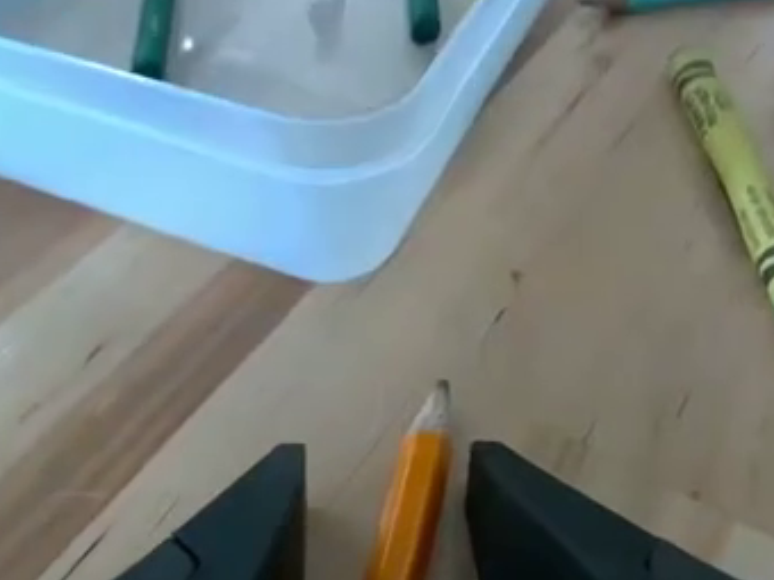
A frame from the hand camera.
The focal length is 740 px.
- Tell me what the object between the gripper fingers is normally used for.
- It is normally used for writing or drawing.
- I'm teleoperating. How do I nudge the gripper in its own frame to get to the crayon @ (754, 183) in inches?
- Right by 3 inches / up by 2 inches / forward by 2 inches.
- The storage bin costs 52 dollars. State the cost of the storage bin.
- 52 dollars
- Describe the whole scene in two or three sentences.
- A pale, translucent plastic container with green stick-shaped items in it sits on a wooden surface. A yellow-green crayon lies to the right, and part of another green item shows at the top edge. At the bottom, an orange pencil points upward between two dark gripper fingers.
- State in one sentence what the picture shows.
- The picture shows a close view of a wooden tabletop with a pencil between two dark gripper fingers, a crayon, and a plastic container.
